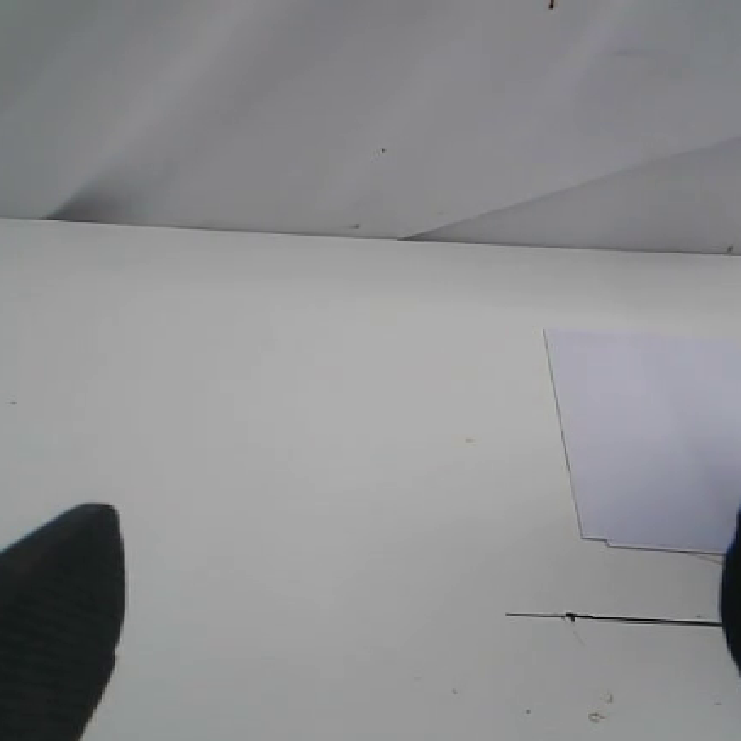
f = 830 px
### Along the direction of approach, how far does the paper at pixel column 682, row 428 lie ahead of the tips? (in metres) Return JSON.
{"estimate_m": 0.345}

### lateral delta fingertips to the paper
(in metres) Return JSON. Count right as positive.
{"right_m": 0.151}

